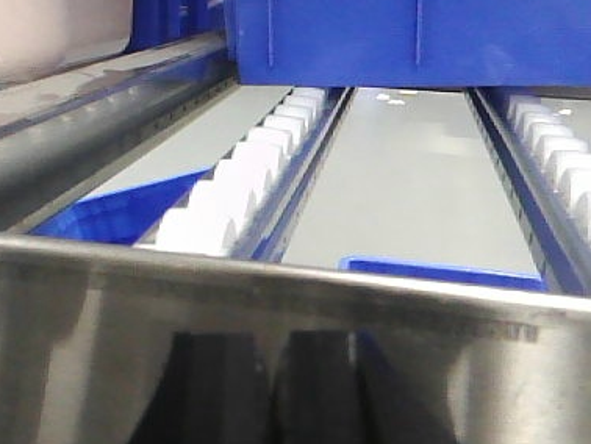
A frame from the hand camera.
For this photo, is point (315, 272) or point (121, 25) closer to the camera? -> point (315, 272)
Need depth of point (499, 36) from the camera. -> 0.50 m
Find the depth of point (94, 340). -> 0.16 m
